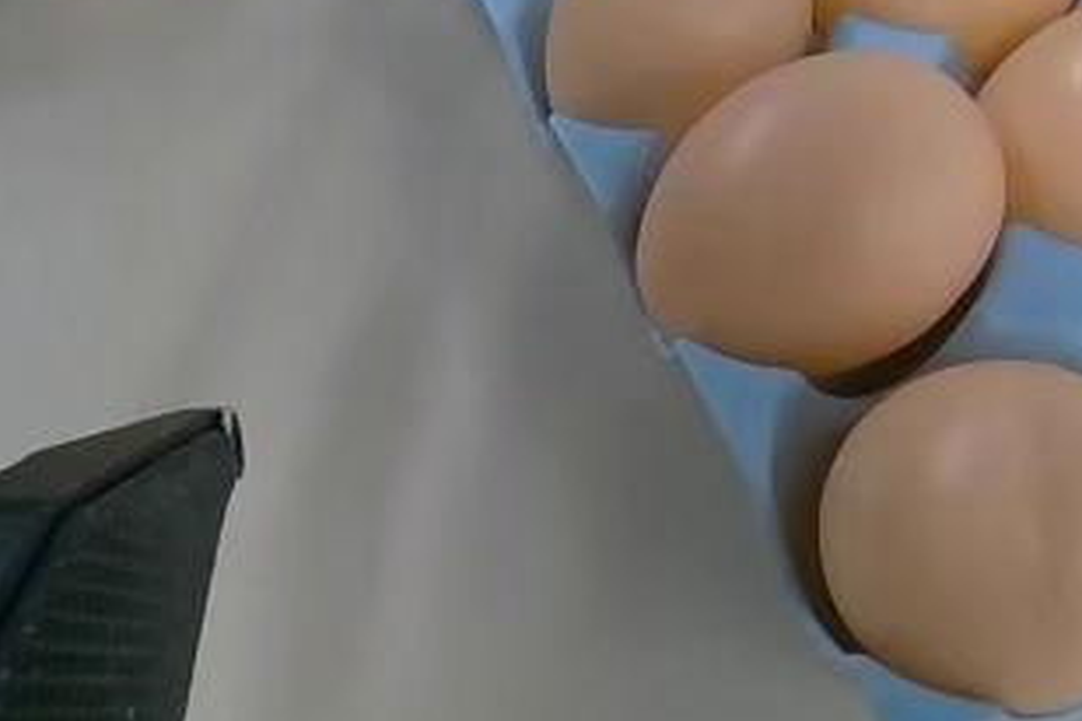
Planning a pinch grasp: is the egg at column 817, row 222 narrower than the 2 centimeters finger gap? Yes or no?
no
Camera distance of the egg at column 817, row 222?
17.9 centimeters
